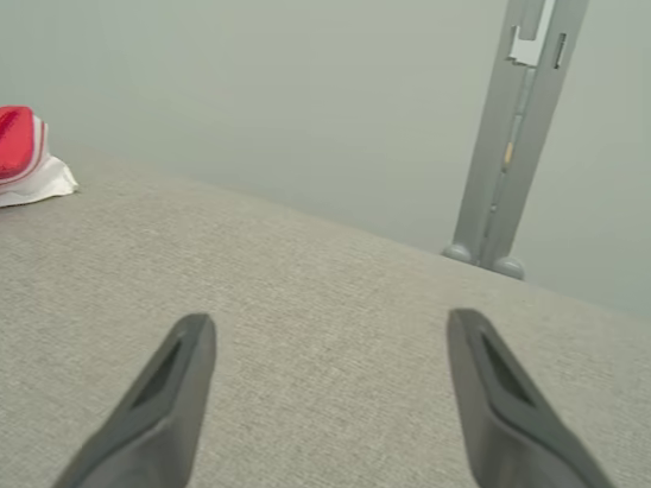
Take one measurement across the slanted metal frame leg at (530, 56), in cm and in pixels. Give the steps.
Physical size ~ 7.6 cm
Edges: (496, 48), (567, 66)
Size in the image = sqrt((567 - 496)**2 + (66 - 48)**2) = 73 px
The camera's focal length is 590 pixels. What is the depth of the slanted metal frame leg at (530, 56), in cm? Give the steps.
Depth = focal length * physical size / size in the image = 590 * 7.6 / 73 = 61.4 cm
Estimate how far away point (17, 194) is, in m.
0.44
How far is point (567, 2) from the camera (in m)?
0.59
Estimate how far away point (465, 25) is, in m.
0.64
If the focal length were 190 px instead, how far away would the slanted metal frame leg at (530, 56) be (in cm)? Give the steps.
Depth = focal length * physical size / size in the image = 190 * 7.6 / 73 = 19.8 cm
